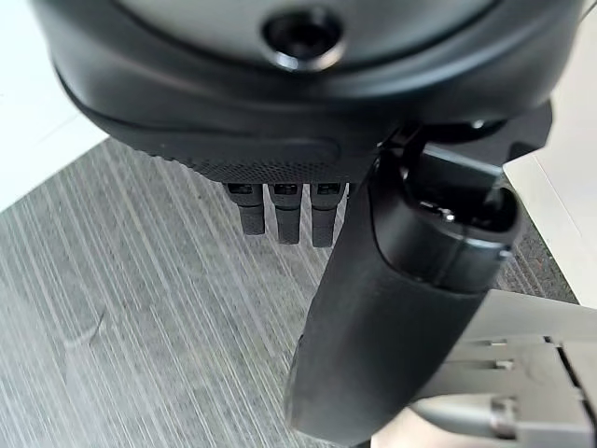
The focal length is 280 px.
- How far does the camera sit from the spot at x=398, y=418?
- approximately 83 millimeters
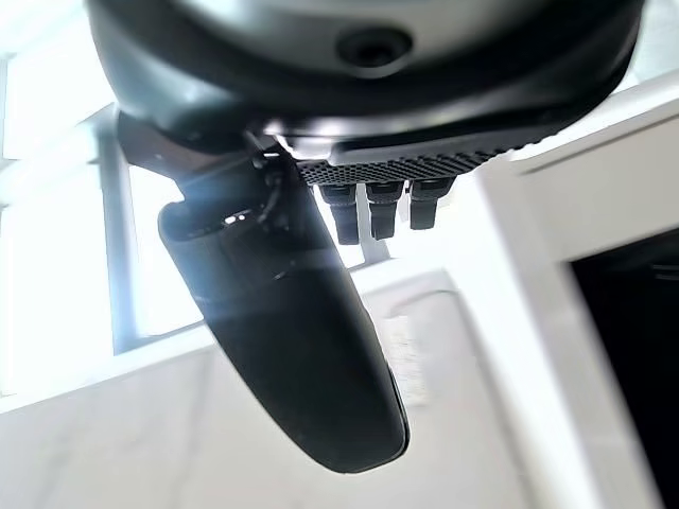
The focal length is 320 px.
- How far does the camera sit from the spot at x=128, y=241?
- approximately 1115 millimeters
